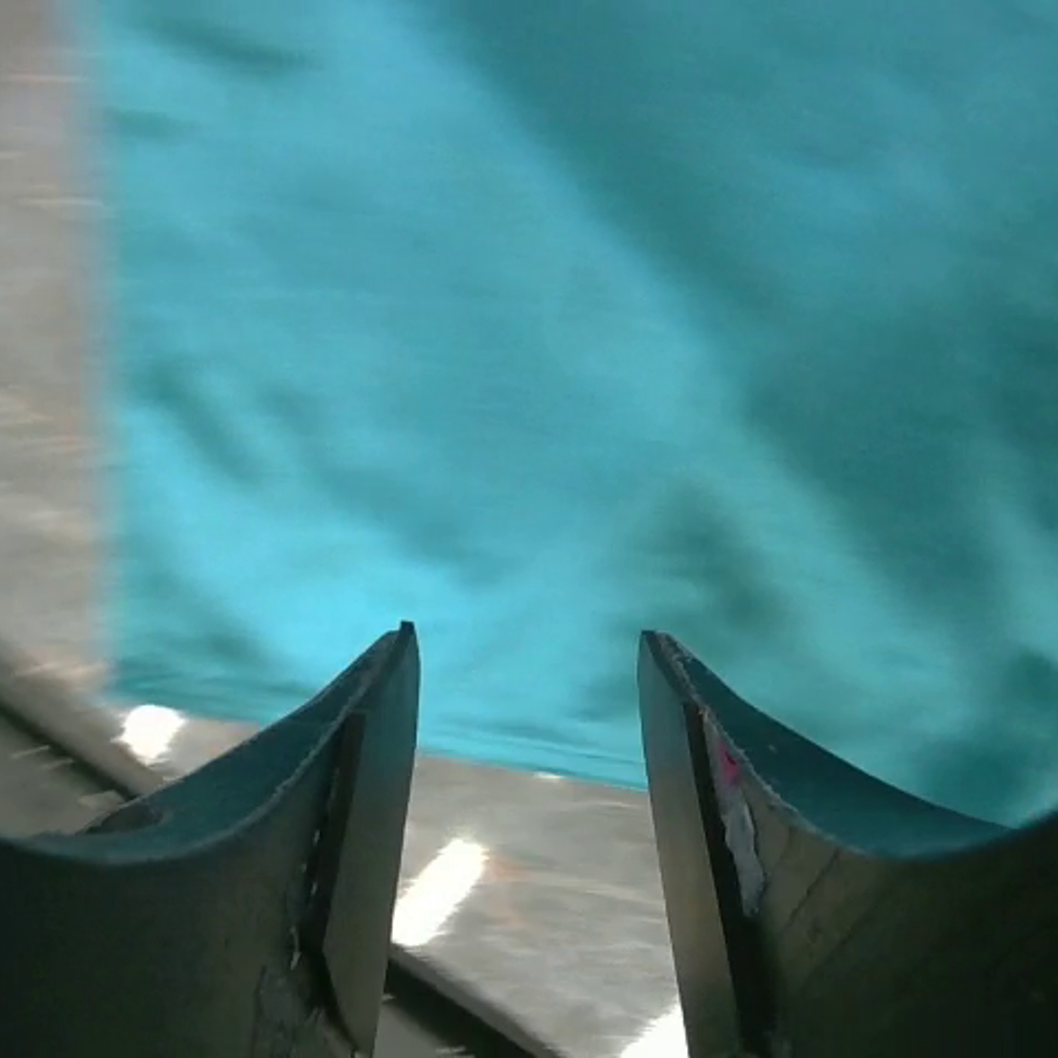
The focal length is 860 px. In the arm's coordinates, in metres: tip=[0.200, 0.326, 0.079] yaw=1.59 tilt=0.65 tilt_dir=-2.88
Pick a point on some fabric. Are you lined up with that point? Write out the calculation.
Fabric: at (770, 331)
Going straight down, the gripper lands at: (577, 555)
Error right in the picture ≈ 0.042 m
Error up in the picture ≈ 0.053 m
Picture right, in the arm's axes = (cos(yaw), sin(yaw)) = (cos(1.59), sin(1.59)) = (-0.019, 1.000)
Picture up, in the arm's axes = (-sin(yaw), cos(yaw)) = (-1.000, -0.019)
Move = error right × picture right + error up × picture up = 0.042 × (-0.019, 1.000) + 0.053 × (-1.000, -0.019) = (-0.054, 0.041) m
Goal = tip + move = (0.200, 0.326) + (-0.054, 0.041) = (0.146, 0.367) m
Length of the move = √((-0.054)² + 0.041²) = 0.068 m
Lined up (within 0.02 m)? 0.068 ≥ 0.02, so no
